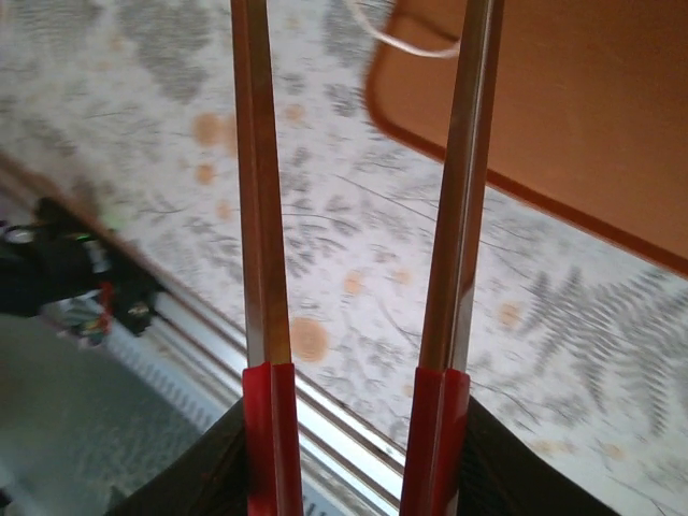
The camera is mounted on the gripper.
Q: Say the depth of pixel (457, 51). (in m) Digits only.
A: 0.261
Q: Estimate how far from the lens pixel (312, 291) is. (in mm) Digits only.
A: 345
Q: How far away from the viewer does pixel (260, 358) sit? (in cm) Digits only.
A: 7.8
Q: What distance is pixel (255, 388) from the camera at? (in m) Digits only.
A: 0.076
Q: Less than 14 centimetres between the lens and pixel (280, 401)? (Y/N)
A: Y.
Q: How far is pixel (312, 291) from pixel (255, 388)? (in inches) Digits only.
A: 10.6
